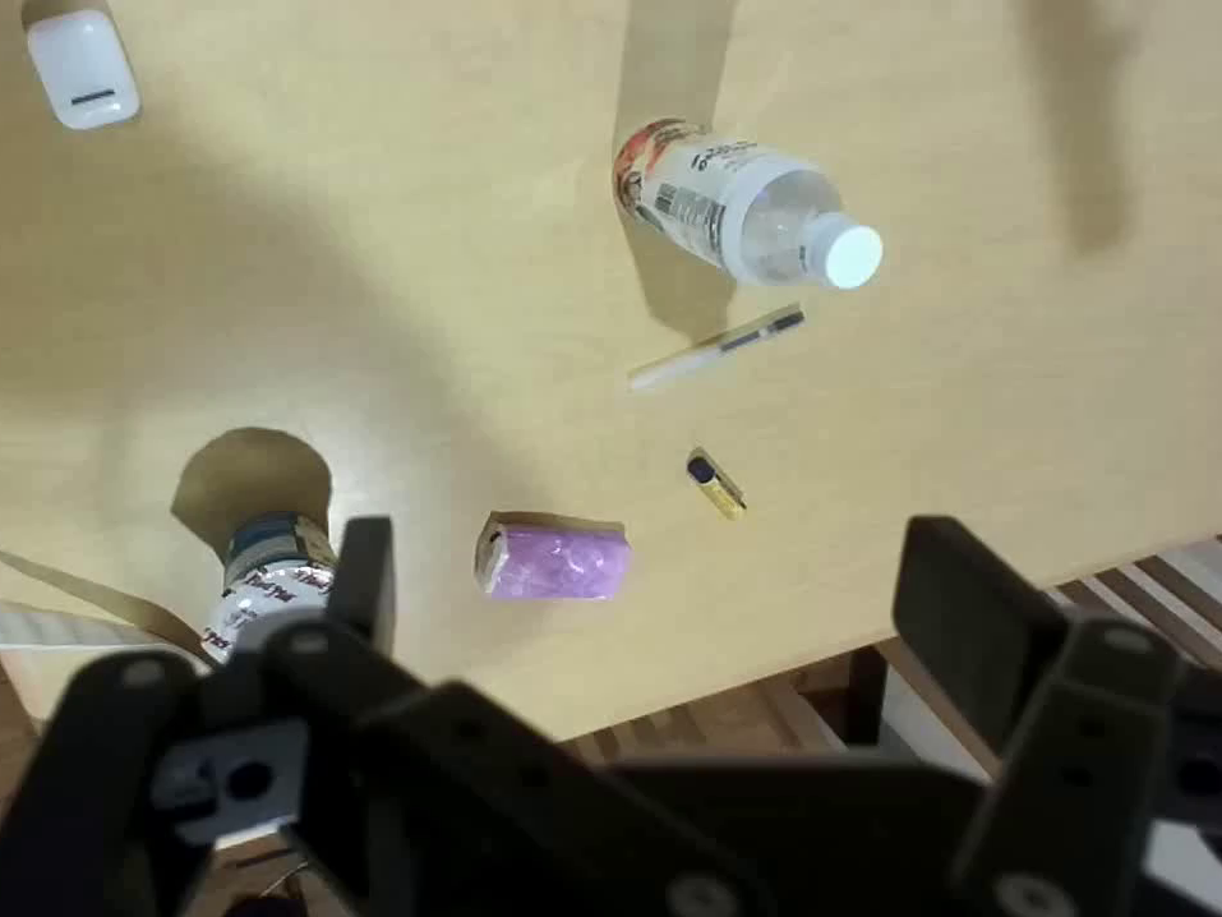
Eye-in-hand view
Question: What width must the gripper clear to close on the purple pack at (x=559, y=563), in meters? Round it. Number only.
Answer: 0.07

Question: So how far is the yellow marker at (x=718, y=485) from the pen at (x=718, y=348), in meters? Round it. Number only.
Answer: 0.12

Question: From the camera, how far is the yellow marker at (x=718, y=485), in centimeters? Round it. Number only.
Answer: 74

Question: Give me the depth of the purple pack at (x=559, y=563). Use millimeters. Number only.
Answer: 706

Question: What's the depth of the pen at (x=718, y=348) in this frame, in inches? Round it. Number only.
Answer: 27

